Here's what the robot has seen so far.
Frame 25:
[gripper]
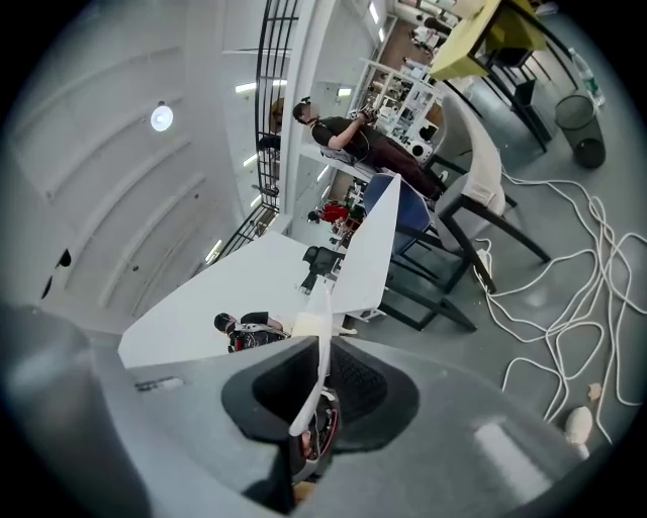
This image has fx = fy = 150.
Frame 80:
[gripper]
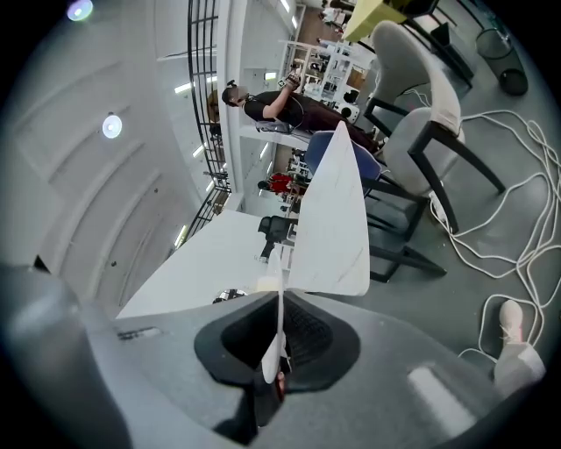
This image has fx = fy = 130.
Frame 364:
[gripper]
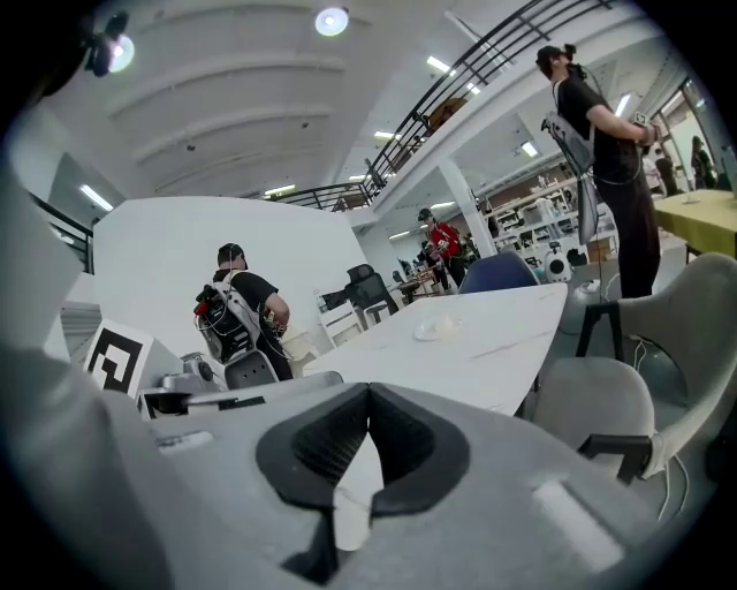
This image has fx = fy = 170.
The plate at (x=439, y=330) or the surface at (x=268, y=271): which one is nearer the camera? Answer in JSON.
{"value": "plate at (x=439, y=330)"}
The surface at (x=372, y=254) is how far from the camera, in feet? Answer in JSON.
{"value_ft": 17.5}
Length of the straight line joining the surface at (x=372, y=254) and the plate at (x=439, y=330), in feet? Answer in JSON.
{"value_ft": 16.6}
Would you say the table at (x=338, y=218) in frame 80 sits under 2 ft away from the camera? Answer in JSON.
{"value": true}
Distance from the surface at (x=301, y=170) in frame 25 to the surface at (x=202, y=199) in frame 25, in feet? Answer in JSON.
{"value_ft": 12.2}
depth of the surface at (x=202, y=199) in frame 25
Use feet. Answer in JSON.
{"value_ft": 14.2}
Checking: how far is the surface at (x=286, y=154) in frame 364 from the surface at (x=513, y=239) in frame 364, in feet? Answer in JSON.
{"value_ft": 21.0}
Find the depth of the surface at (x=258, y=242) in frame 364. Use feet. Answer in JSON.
{"value_ft": 6.3}
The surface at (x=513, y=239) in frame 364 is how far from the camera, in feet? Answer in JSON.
{"value_ft": 8.4}
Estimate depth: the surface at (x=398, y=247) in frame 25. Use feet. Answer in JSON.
{"value_ft": 3.4}
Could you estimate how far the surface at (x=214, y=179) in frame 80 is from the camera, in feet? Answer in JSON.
{"value_ft": 15.7}
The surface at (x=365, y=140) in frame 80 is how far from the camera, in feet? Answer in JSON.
{"value_ft": 3.6}
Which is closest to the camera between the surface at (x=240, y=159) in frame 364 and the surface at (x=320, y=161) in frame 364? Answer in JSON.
{"value": "surface at (x=240, y=159) in frame 364"}
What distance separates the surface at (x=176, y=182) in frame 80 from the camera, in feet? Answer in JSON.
{"value_ft": 14.7}
